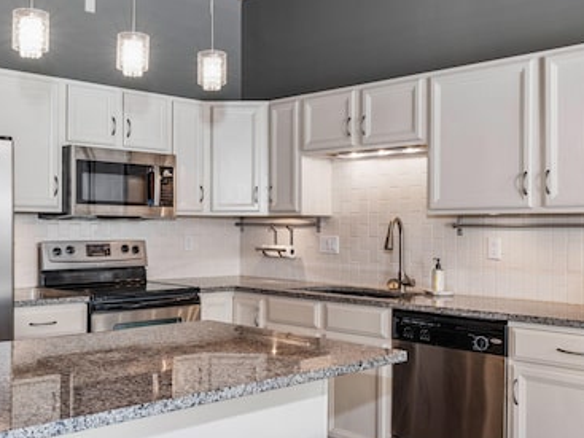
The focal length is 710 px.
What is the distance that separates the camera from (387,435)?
3.73 meters

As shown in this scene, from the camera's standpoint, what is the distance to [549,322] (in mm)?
3151

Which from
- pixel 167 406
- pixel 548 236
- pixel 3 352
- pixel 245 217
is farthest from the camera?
pixel 245 217

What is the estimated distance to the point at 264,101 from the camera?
16.9ft

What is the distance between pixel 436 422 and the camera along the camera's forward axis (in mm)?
3516

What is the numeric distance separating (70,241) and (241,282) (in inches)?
46.3

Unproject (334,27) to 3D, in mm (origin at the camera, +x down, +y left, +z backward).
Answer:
(-1286, -281, -4919)

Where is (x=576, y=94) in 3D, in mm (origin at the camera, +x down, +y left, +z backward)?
(-558, -1284, -3396)

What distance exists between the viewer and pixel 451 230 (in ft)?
13.9

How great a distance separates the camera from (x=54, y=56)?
4460 millimetres

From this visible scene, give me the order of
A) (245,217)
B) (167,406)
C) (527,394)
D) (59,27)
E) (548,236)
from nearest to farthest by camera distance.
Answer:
(167,406) → (527,394) → (548,236) → (59,27) → (245,217)

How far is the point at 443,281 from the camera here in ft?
13.5

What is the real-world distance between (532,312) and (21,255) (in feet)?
9.42

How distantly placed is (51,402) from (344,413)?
271 cm

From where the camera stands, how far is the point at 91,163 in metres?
4.13

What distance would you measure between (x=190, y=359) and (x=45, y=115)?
8.18 feet

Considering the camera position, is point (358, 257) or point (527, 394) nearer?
point (527, 394)

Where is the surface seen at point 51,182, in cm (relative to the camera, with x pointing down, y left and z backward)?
(-21, 139, -400)

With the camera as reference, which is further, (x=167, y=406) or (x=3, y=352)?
(x=3, y=352)

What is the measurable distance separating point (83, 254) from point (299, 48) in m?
2.10

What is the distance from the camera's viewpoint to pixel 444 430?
3488 mm

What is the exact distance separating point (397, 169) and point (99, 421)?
333 centimetres

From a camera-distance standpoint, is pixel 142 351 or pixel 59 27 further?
pixel 59 27
